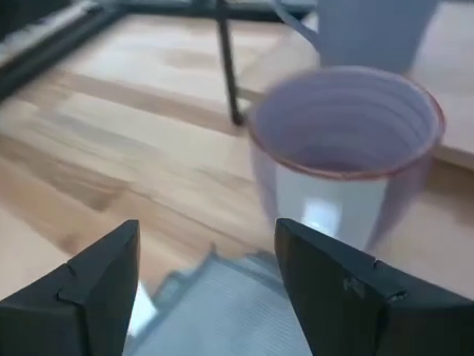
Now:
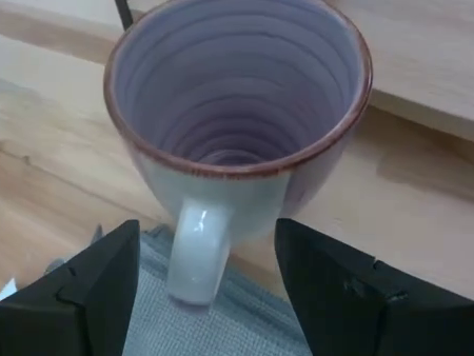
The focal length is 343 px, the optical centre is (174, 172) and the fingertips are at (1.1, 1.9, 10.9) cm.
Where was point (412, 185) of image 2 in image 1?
out of view
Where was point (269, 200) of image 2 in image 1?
[369, 203]
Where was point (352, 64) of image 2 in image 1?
[426, 114]
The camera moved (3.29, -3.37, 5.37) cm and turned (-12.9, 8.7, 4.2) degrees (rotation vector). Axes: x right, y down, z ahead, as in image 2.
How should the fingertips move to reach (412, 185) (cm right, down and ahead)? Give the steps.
Match in image 1: out of view, so can't triangulate
Depth by eye ≈ 18.6 cm
Right of the camera = (x - centre x) * depth / focal length = (412 - 174) * 18.6 / 343 = 12.9 cm
Down from the camera = (y - centre y) * depth / focal length = (185 - 172) * 18.6 / 343 = 0.7 cm
Offset = (right, down, depth) - fingertips = (12.9, 0.7, 18.6) - (1.1, 1.9, 10.9) = (11.8, -1.2, 7.7) cm
Between the fingers? no
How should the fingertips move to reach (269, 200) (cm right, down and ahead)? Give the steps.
Match in image 1: (369, 203)
Lens distortion: small
Without the rotation = (369, 203) rotated by (12.9, -8.7, -4.2) degrees = (305, 114)
Shift in y = 114 - 200 = -86 px
Pixels from centre = 114 - 172 = -58 px
Depth = (focal length * move down - pixels from centre * move ahead) / shift = (343 * (-3.37) - (-58) * 5.37) / (-86) = (-1155.91 - (-311.46)) / (-86) = -844.45 / (-86) = 9.8 cm
Right of the camera = (x - centre x) * depth / focal length = (269 - 174) * 9.8 / 343 = 2.7 cm
Down from the camera = (y - centre y) * depth / focal length = (200 - 172) * 9.8 / 343 = 0.8 cm
Offset = (right, down, depth) - fingertips = (2.7, 0.8, 9.8) - (1.1, 1.9, 10.9) = (1.6, -1.1, -1.1) cm
Between the fingers? maybe
